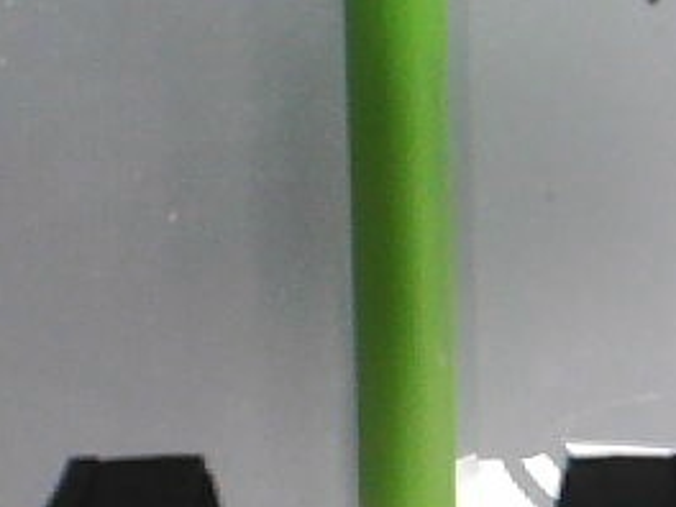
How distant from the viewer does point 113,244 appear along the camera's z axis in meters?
0.211

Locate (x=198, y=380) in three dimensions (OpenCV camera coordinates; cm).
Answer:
(-2.3, 2.1, 21.2)

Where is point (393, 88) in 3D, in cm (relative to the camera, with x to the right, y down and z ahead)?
(0.9, -2.6, 19.9)

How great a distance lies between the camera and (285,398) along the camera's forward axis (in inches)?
8.35

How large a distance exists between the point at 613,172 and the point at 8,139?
100 mm

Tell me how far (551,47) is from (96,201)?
8.0 centimetres

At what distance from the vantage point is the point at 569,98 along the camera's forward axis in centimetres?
20.8

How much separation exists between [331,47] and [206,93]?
2.2cm

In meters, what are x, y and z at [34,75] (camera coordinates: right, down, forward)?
(-0.050, -0.029, 0.209)

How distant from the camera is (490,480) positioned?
0.696 feet

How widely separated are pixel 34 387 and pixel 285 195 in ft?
0.173

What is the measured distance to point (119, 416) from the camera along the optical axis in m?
0.212

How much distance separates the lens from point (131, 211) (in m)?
0.210

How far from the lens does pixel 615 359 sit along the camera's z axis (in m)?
0.211

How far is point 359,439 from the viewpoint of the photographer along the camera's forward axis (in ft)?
0.688

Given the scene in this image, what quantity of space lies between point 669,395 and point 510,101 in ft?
0.183

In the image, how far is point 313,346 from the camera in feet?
0.694

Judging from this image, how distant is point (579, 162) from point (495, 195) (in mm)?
15
